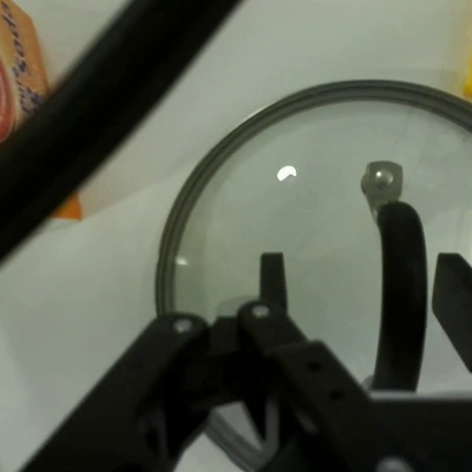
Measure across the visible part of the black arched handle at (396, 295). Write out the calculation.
Physical size ≈ 1.2 cm
Opposite edges: (381, 295), (426, 296)
Size in pixels = √((426 − 381)² + (296 − 295)²) = 45 px
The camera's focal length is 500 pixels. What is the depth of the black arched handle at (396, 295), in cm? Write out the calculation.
Distance = focal length × physical size ÷ size in pixels = 500 × 1.2 ÷ 45 = 13.3 cm
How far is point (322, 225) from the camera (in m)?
0.21
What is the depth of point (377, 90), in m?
0.21
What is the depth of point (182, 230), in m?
0.21
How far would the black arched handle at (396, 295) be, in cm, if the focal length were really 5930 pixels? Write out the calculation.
Distance = focal length × physical size ÷ size in pixels = 5930 × 1.2 ÷ 45 = 158.1 cm
